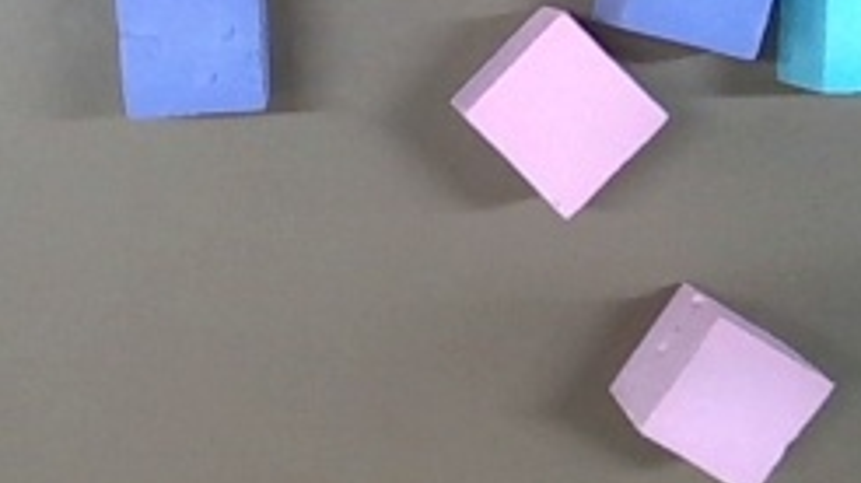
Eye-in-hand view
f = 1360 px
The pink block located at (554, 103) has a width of 2.7 inches.
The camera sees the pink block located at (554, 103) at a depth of 22.0 inches.
